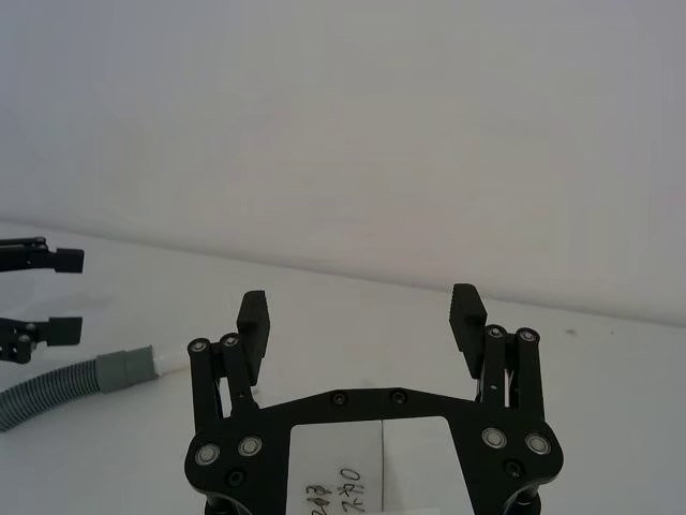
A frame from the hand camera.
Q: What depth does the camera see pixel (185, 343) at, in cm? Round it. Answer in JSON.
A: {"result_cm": 32}
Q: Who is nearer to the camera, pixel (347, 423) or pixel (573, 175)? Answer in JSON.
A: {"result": "pixel (347, 423)"}
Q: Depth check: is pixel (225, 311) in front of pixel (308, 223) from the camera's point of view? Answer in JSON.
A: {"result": true}
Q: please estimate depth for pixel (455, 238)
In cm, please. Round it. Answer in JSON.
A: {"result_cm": 41}
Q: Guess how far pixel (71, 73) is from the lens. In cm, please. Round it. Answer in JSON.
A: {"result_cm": 40}
